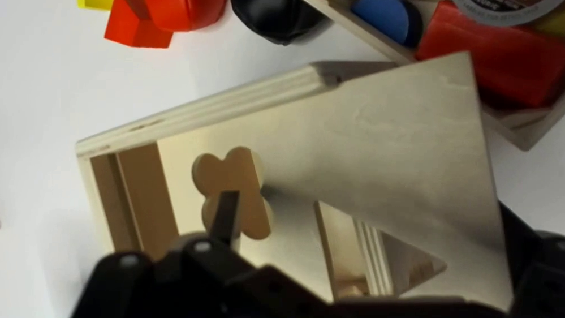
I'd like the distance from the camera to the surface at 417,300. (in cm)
Looks like 9.8 cm.
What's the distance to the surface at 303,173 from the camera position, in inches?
Roughly 6.2 in from the viewpoint.
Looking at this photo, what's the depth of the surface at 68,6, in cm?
I'd say 40.8 cm.
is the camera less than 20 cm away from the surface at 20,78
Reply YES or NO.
NO
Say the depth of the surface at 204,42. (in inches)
Its depth is about 13.0 in.
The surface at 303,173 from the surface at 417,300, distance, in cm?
Estimated: 6.9 cm.
